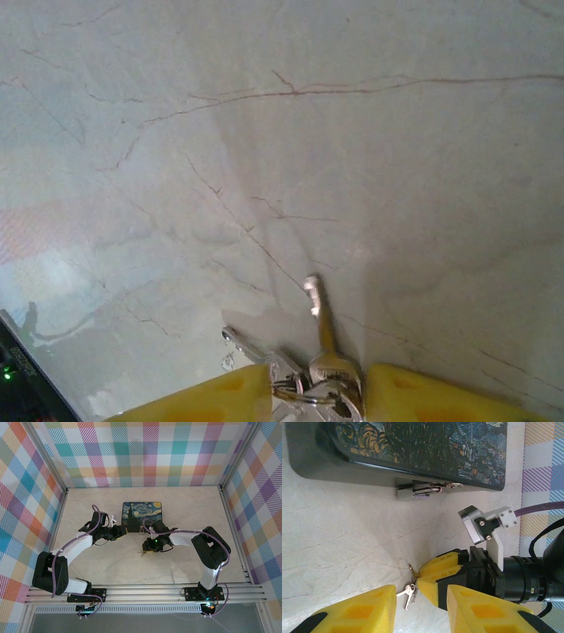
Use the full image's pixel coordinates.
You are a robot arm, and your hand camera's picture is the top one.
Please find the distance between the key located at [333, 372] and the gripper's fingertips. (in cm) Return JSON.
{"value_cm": 0.5}
